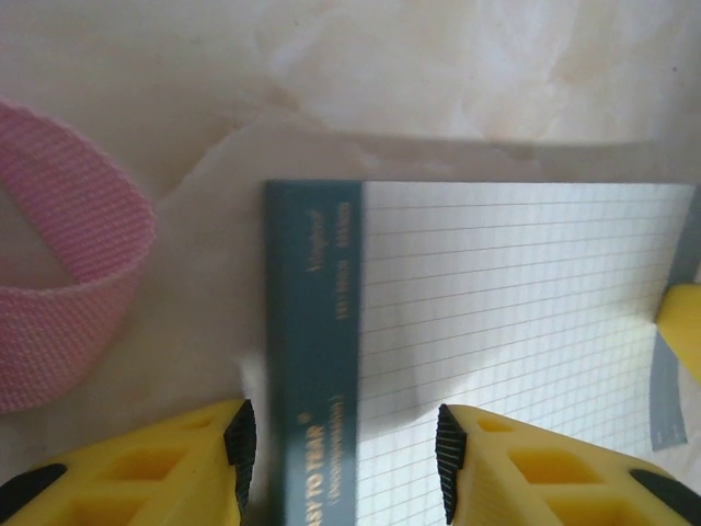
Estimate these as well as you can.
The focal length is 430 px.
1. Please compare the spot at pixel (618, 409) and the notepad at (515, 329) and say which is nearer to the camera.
The notepad at (515, 329).
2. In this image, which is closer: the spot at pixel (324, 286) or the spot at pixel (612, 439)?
The spot at pixel (324, 286).
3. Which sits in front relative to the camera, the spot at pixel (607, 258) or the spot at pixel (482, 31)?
The spot at pixel (482, 31).
